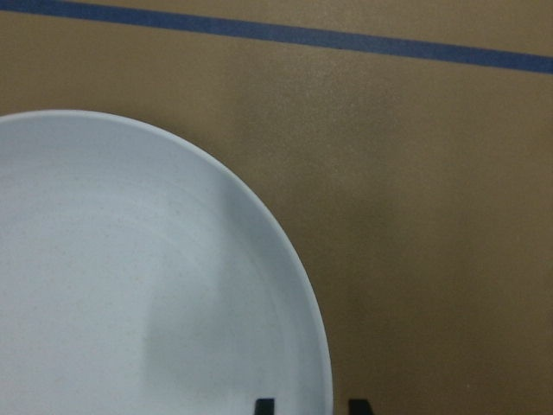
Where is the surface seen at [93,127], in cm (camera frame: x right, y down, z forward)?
(-8.0, -3.4, 17.4)

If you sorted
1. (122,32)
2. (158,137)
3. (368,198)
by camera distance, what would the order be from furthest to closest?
(122,32)
(368,198)
(158,137)

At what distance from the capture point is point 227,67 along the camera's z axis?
208 mm

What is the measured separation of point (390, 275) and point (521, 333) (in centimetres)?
6.3

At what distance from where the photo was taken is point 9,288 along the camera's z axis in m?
0.181

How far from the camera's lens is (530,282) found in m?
0.184

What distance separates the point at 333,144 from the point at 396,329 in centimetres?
9.2

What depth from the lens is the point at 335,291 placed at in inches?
7.23

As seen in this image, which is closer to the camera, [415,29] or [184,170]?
[184,170]

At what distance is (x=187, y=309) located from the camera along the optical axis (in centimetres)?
18.0

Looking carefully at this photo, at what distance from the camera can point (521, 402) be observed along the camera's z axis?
0.567ft

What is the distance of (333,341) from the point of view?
0.588 ft

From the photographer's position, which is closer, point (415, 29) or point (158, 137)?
point (158, 137)

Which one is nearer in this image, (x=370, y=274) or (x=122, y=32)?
(x=370, y=274)

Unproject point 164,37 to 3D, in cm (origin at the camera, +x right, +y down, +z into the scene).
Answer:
(-6.0, -8.9, 21.2)

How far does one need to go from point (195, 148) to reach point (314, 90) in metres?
0.073

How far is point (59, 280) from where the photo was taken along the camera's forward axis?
182 millimetres

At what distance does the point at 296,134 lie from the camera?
20.0cm

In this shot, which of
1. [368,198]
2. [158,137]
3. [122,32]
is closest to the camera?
[158,137]

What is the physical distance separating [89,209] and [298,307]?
0.351 ft

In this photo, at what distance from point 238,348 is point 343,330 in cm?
4.8

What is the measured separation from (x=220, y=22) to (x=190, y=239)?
11.8 centimetres

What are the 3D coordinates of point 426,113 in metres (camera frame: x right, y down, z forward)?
(0.075, -0.047, 0.201)
